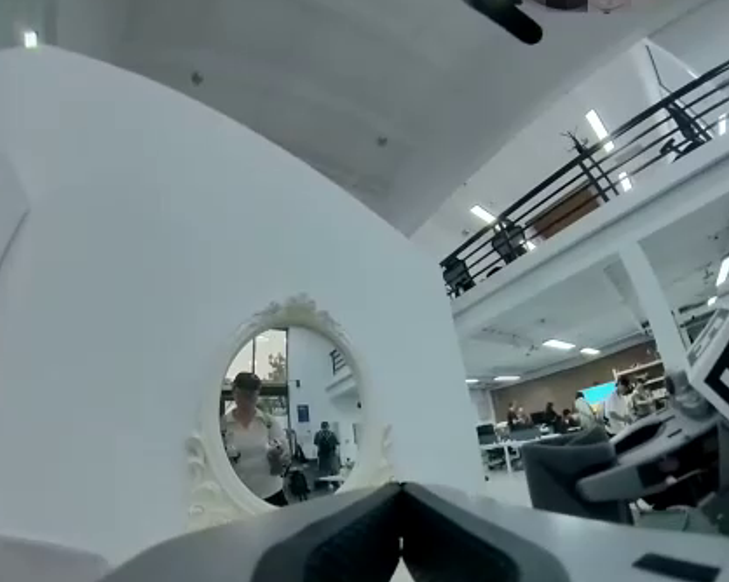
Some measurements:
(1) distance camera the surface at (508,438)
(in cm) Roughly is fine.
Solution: I'd estimate 467 centimeters.
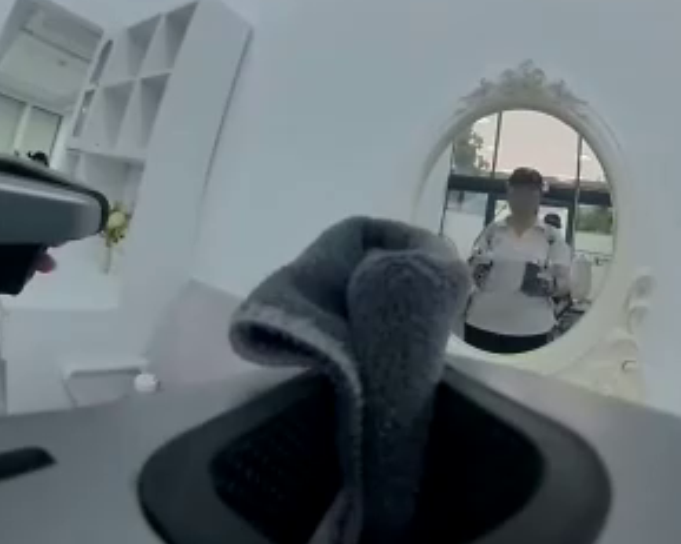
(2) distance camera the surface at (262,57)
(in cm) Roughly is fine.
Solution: I'd estimate 113 centimeters.
